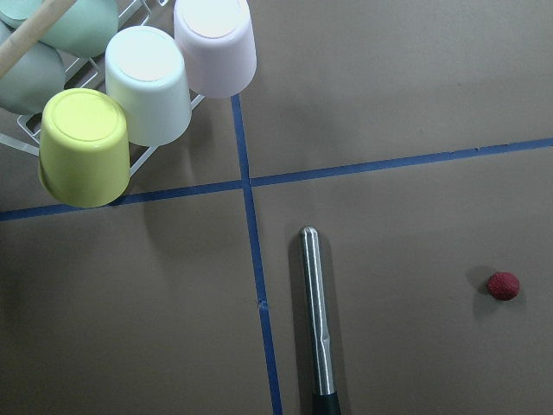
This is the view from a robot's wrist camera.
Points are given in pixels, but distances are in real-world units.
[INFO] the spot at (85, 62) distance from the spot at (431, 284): 45.6 cm
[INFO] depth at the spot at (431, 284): 44.2 cm
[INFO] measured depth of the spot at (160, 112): 32.3 cm
